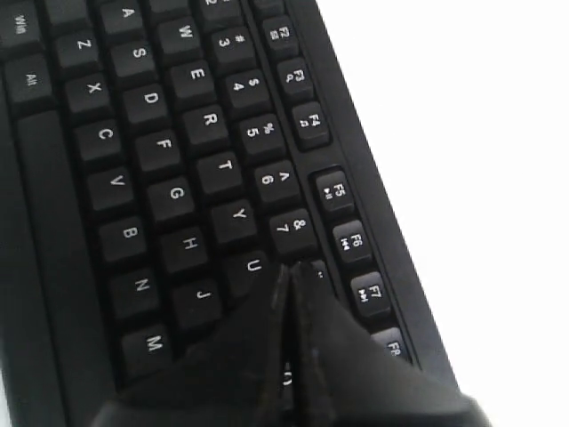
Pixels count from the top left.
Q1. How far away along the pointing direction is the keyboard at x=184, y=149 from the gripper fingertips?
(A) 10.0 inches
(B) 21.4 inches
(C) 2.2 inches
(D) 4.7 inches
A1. C

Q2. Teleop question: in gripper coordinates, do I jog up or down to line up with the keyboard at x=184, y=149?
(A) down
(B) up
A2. B

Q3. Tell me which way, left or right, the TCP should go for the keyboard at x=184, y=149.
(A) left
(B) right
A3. A

